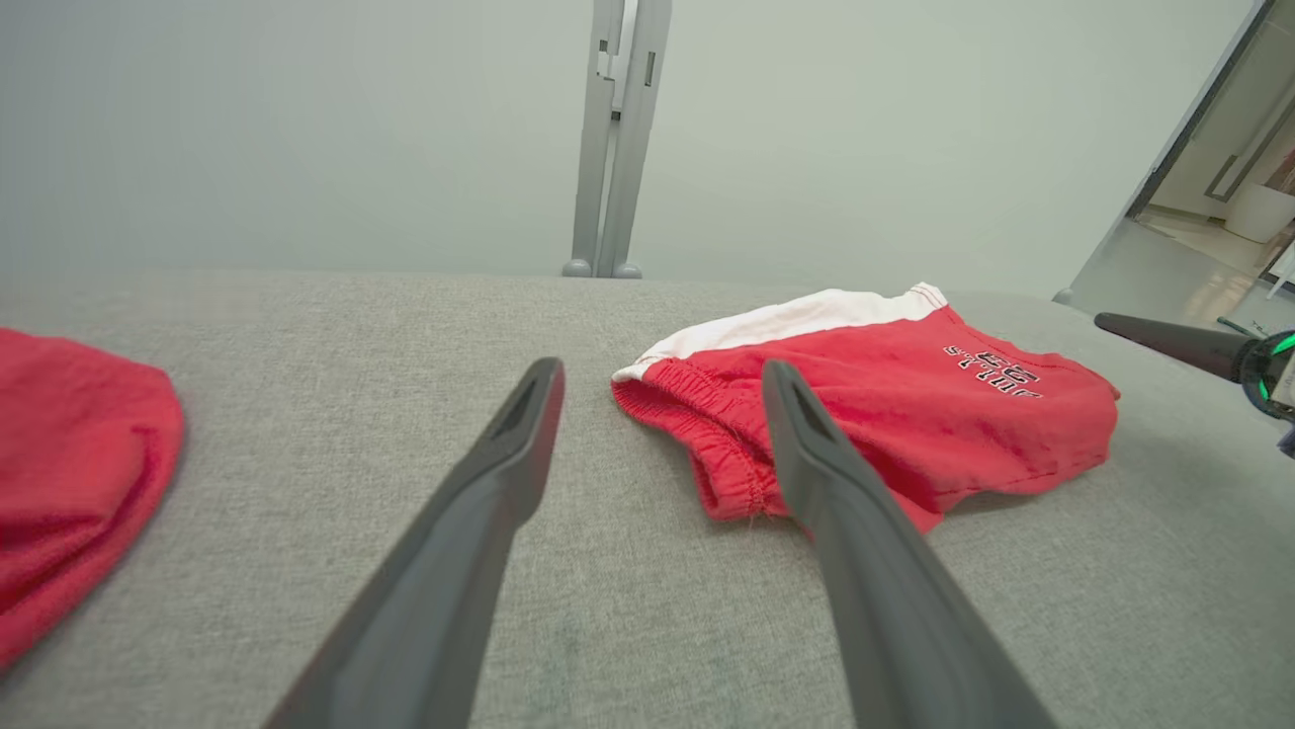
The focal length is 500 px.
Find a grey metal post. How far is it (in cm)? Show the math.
Location: (627, 143)
Edge pixels: (582, 134), (647, 141)
Size in pixels = sqrt((647 - 582)^2 + (141 - 134)^2) = 65 px
Physical size: about 7.9 cm
Depth = focal length * physical size / size in pixels = 500 * 7.9 / 65 = 60.8 cm
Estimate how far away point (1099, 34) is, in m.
0.666
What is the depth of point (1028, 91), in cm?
69.4
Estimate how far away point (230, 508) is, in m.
0.168
